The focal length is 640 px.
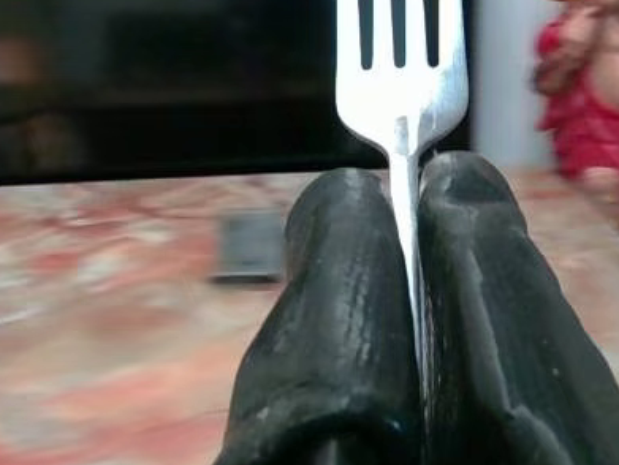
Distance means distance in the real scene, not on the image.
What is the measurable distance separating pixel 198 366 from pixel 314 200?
0.363m

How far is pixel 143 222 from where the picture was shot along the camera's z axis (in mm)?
716

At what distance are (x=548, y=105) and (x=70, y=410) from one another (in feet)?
2.955

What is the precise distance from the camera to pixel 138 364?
0.443 m

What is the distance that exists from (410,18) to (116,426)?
334 mm

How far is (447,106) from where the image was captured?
4.28 inches

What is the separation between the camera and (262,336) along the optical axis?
0.078 meters

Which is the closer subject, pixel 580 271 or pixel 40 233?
pixel 580 271

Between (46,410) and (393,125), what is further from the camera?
(46,410)

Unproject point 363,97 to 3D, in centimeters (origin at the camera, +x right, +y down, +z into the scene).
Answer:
(0.9, -2.3, 11.1)

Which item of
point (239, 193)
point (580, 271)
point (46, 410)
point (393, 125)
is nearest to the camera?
point (393, 125)

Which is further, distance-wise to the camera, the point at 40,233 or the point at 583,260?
the point at 40,233

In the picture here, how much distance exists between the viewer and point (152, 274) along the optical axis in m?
0.580

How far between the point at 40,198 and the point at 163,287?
1.223 feet

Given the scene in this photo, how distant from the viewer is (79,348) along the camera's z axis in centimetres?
46.9

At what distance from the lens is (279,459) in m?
0.071

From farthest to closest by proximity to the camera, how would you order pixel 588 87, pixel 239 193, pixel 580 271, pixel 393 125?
pixel 588 87 > pixel 239 193 > pixel 580 271 > pixel 393 125

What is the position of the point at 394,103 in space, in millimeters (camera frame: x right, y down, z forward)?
(15, -22, 110)

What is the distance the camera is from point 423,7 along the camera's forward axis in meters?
0.113

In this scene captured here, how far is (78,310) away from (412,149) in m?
0.471

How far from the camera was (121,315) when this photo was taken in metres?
0.511

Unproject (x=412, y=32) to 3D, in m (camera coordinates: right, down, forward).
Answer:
(0.018, -0.035, 0.113)
